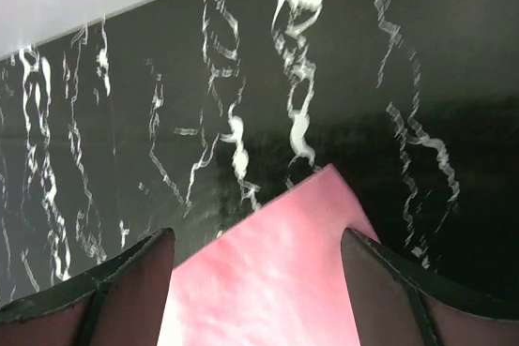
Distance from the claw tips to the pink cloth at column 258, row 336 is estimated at 2 inches.
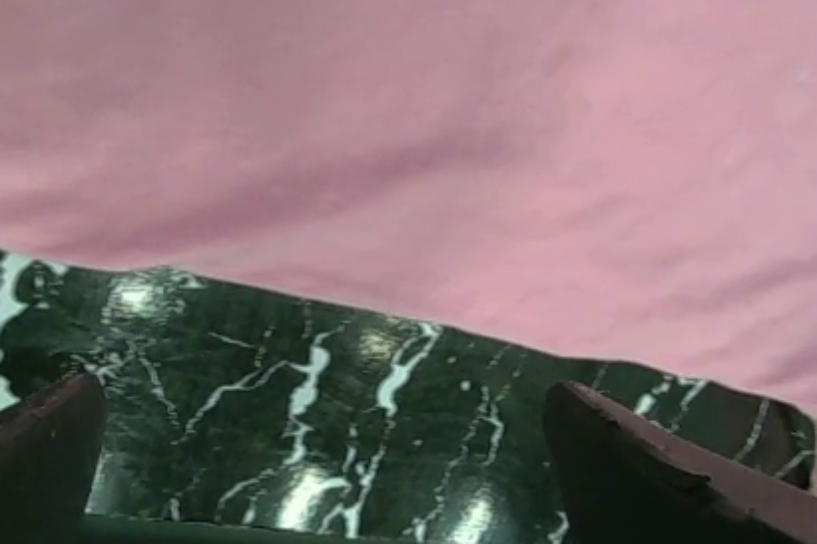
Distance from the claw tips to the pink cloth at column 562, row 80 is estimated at 6 inches.
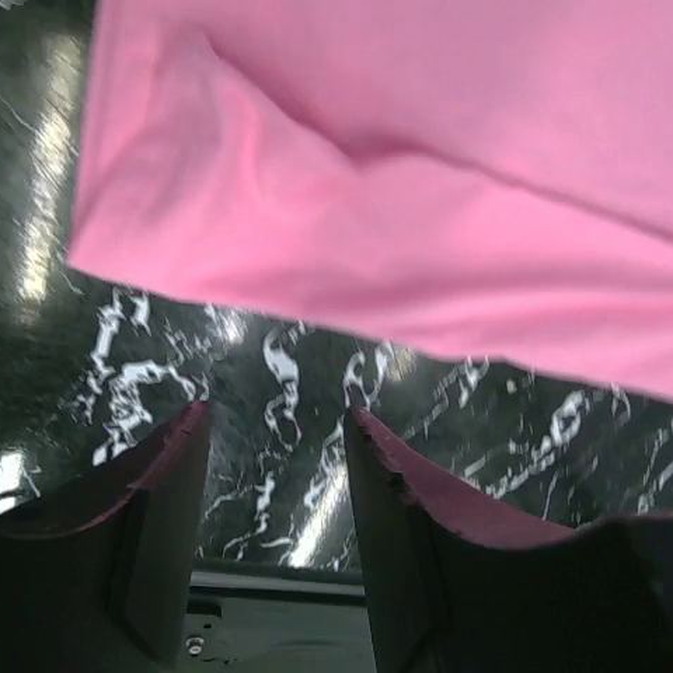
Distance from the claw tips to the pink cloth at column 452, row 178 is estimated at 7 inches.
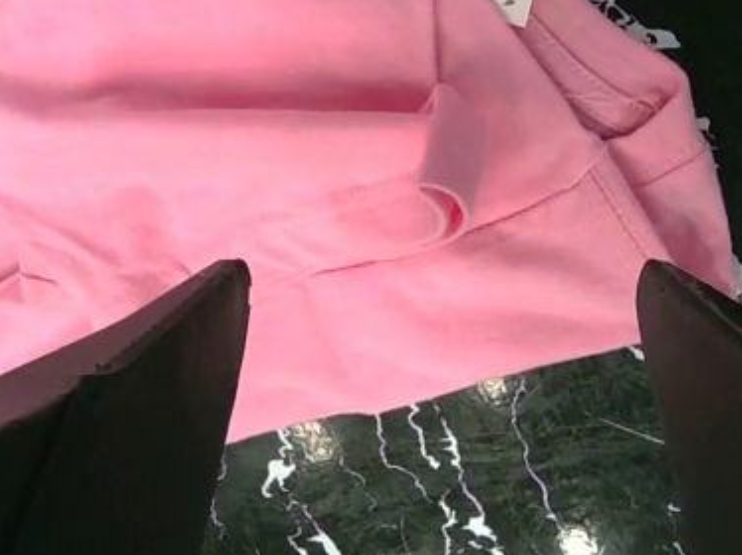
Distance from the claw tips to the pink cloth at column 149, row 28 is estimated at 6 inches.
